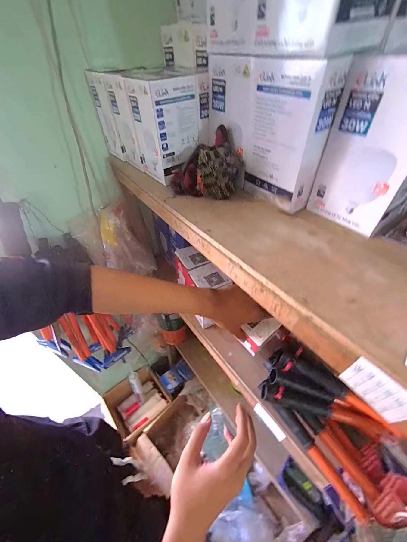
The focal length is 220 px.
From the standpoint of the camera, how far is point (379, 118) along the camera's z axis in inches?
9.61

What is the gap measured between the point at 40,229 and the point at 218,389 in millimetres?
775

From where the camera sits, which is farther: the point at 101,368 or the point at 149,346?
the point at 149,346

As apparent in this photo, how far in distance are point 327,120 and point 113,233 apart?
1.592 ft

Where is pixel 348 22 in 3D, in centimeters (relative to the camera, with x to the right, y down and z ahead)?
(14.0, -24.1, 21.6)

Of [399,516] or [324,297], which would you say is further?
[399,516]

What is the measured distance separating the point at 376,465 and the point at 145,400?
1.16 metres

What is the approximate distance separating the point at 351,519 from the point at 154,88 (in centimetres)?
70.2

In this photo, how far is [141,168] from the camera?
467 millimetres

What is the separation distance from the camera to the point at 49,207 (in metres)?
0.54

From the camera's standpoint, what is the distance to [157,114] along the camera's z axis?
13.48 inches

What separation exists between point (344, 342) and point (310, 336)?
0.03 metres

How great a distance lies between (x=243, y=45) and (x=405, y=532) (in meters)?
0.70

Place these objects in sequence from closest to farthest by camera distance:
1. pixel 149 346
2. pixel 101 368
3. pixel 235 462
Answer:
pixel 235 462, pixel 101 368, pixel 149 346

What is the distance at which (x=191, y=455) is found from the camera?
0.966ft

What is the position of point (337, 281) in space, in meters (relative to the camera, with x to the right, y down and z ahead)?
(0.146, 0.012, 0.242)

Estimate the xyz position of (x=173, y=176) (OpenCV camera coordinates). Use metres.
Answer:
(-0.055, -0.176, 0.412)

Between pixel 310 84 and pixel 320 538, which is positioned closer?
pixel 310 84

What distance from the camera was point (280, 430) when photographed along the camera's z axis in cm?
45.2

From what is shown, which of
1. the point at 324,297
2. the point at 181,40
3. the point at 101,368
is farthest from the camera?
the point at 101,368

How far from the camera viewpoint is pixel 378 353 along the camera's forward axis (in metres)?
0.18

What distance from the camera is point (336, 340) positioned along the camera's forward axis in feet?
0.66

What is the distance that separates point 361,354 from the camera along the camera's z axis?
18.7cm
